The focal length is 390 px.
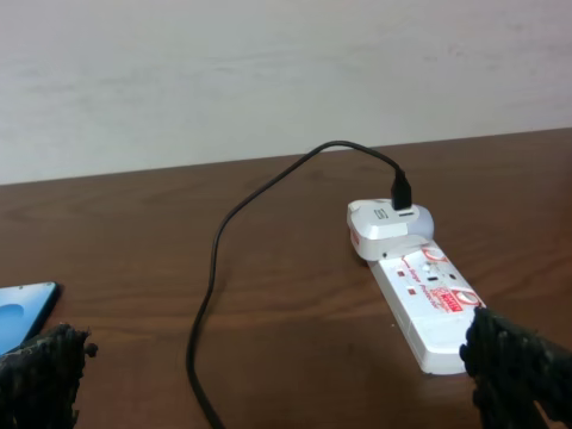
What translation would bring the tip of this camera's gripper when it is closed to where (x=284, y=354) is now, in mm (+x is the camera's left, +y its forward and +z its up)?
(-4, 199, -72)

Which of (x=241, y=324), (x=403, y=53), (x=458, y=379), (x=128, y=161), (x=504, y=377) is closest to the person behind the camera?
(x=504, y=377)

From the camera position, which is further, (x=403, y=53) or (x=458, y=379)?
(x=403, y=53)

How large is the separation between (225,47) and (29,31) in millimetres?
261

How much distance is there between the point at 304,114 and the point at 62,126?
1.193 ft

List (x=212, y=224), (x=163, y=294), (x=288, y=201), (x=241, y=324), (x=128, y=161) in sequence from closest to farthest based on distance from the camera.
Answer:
(x=241, y=324)
(x=163, y=294)
(x=212, y=224)
(x=288, y=201)
(x=128, y=161)

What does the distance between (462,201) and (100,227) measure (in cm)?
43.6

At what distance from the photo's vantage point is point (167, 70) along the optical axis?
0.533m

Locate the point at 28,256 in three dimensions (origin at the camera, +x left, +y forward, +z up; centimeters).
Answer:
(29.0, 41.5, -4.8)

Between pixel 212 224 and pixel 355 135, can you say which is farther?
pixel 355 135

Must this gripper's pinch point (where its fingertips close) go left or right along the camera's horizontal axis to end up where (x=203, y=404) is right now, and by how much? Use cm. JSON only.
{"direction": "left", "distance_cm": 5.0}

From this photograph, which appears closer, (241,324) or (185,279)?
(241,324)

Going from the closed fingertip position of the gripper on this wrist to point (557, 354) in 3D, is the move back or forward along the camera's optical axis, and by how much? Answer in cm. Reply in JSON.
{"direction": "back", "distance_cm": 2.1}

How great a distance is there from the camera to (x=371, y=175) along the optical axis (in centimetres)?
53.4

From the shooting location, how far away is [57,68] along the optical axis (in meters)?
0.515

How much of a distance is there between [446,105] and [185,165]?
414 mm

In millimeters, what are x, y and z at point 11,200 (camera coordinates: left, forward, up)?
(400, 536, 20)

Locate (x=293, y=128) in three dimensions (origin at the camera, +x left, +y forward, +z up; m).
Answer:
(-0.011, 0.596, 0.133)

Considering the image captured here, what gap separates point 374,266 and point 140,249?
0.249 meters

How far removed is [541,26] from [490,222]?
1.089 feet

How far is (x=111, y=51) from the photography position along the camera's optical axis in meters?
0.512

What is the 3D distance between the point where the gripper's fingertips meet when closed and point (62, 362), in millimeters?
45

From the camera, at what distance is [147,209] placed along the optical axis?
492 millimetres

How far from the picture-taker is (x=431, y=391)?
0.868ft

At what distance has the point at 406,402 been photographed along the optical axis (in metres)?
0.258

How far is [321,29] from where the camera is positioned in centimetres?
52.6

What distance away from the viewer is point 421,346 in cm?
27.0
